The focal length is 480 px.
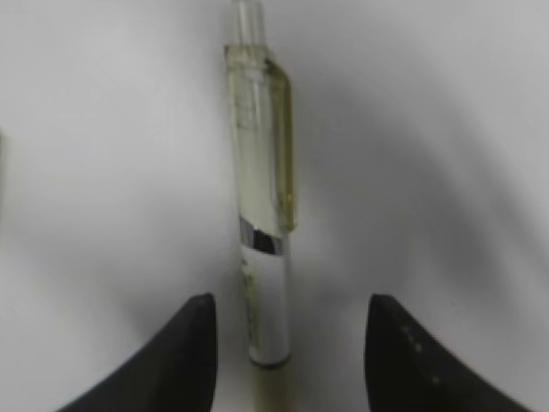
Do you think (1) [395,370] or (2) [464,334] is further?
(2) [464,334]

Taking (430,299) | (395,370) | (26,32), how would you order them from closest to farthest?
(395,370) → (26,32) → (430,299)

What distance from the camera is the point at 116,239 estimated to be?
0.133 meters

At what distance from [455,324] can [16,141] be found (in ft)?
0.428

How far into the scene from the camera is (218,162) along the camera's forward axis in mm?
128

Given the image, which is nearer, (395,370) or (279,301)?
(395,370)

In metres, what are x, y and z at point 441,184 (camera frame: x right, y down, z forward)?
(0.045, -0.006, 0.132)

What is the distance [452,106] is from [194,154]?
68 mm

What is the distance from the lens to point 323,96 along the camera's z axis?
0.407 ft

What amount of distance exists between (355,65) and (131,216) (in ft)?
0.232

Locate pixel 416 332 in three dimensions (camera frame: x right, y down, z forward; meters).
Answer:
(0.028, 0.025, 0.097)

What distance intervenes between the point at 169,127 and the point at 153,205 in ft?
0.070

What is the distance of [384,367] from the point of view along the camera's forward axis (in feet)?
0.336

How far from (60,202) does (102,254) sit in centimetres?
1.8

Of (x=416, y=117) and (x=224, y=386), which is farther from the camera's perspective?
(x=224, y=386)

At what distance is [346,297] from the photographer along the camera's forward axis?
0.459 feet

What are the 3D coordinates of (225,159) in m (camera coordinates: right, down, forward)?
(-0.013, -0.012, 0.128)

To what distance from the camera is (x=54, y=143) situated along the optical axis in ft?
0.411

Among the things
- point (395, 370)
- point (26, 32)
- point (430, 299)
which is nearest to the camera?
point (395, 370)

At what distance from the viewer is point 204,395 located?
0.106m

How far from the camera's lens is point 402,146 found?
0.421ft

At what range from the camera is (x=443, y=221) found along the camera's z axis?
13.4cm

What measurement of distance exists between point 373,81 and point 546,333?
0.301 feet
